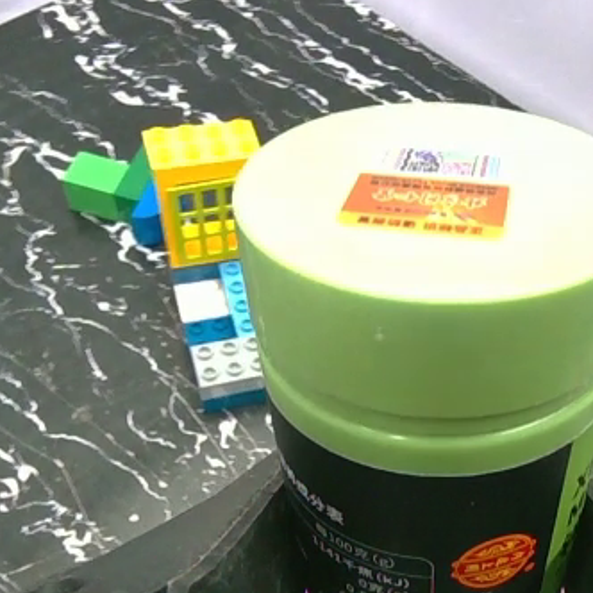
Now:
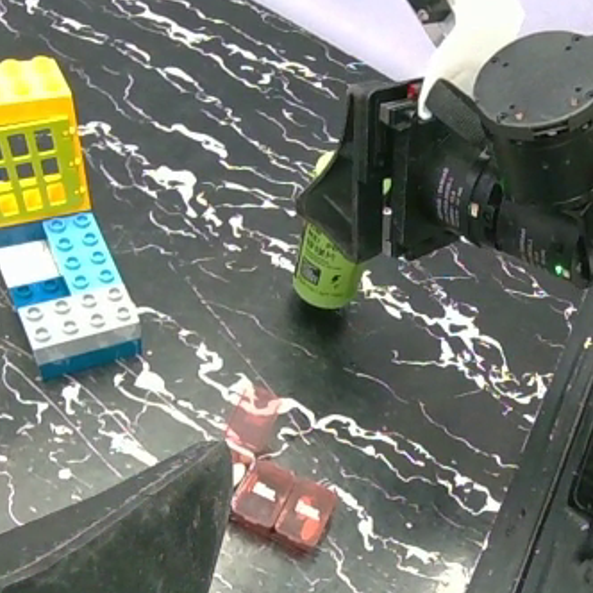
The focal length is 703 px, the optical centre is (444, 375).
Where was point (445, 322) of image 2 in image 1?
hidden
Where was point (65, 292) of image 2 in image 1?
[232, 332]
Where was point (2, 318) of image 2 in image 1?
[175, 350]
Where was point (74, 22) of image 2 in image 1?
[262, 67]
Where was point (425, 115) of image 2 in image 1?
out of view
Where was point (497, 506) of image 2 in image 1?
out of view
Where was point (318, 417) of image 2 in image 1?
hidden
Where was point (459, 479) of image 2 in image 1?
hidden
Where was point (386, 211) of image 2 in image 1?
hidden
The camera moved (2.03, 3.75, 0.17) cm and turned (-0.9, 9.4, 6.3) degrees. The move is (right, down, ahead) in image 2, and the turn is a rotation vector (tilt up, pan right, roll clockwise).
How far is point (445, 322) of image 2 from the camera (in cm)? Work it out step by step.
Match in image 1: hidden, so can't triangulate
Depth by eye ≈ 58.0 cm
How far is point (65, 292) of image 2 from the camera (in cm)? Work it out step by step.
Match in image 1: (232, 332)
Lens distortion: small
With the camera's turn undone = (232, 332) rotated by (0.9, -9.4, -6.3) degrees = (94, 349)
Disparity in y = 349 - 292 = 57 px
Pixels from centre = 349 - 375 = -26 px
Depth = (focal length × move down - pixels from centre × move ahead) / disparity = (703 × 3.75 - (-26) × 0.17) / 57 = (2636.25 - (-4.42)) / 57 = 2640.67 / 57 = 46.3 cm
